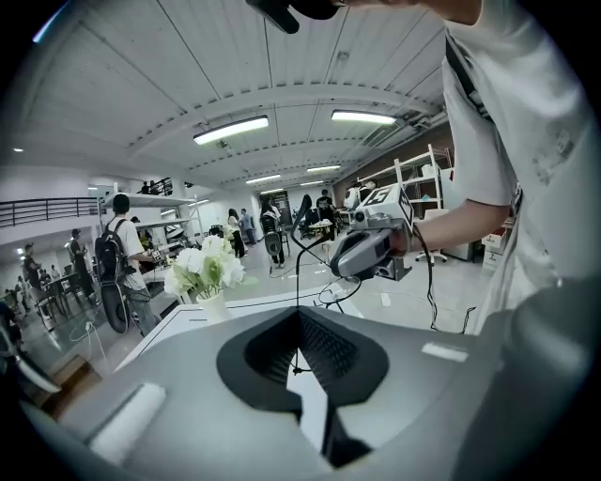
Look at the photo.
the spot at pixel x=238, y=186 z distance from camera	4.83 metres.
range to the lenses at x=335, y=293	0.55 metres.
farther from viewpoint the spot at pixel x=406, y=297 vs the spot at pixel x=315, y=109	The spot at pixel x=315, y=109.
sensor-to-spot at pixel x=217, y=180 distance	4.66 metres.
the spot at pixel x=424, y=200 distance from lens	2.33 metres.
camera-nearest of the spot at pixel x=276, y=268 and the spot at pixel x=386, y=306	The spot at pixel x=386, y=306.
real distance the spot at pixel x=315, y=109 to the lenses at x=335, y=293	3.00 metres.
